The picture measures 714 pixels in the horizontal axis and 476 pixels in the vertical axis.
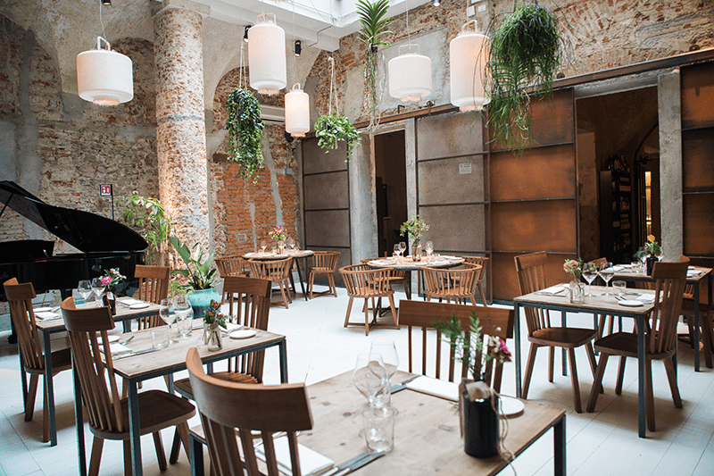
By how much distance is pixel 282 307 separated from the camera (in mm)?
7609

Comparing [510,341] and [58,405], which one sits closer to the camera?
[58,405]

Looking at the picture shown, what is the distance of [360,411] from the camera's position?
160cm

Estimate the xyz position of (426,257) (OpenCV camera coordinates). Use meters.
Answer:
(0.96, 0.27, 6.55)

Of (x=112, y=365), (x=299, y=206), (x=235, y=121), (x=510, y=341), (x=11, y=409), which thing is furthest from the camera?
(x=299, y=206)

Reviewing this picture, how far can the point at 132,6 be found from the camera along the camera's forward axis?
7.19 meters

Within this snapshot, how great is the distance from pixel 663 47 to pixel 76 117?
839 centimetres

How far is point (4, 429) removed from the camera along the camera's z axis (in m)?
3.44

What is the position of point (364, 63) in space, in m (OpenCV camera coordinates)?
(0.14, -3.19, 8.64)

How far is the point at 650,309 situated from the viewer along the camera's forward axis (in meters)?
2.96

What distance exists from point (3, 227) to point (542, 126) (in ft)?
26.0

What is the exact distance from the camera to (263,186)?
9.83 meters

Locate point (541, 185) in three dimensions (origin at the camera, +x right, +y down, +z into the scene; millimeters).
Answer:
(2619, -748, 6703)

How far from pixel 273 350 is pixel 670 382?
12.1ft

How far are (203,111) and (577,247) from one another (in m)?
5.83

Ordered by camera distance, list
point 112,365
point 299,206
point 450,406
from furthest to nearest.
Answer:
point 299,206 > point 112,365 > point 450,406

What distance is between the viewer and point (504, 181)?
23.1 feet

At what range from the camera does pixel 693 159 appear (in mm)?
5516

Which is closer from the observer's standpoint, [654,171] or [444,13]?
[444,13]

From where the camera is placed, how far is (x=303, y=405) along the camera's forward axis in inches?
37.8

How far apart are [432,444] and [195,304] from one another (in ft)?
7.10

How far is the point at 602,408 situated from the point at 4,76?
8.64m

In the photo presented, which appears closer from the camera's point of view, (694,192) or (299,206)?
(694,192)
